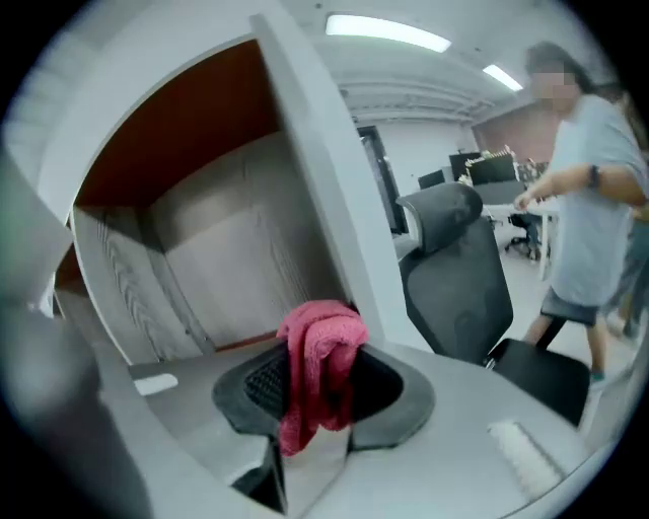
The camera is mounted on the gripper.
The spot at (238,217) lies at roughly 0.189 metres from the camera.
Of the spot at (382,146) and the spot at (265,310), the one sitting further away is the spot at (382,146).
The depth of the spot at (404,162) minus the depth of the spot at (240,149) comes out to 2.563 metres.
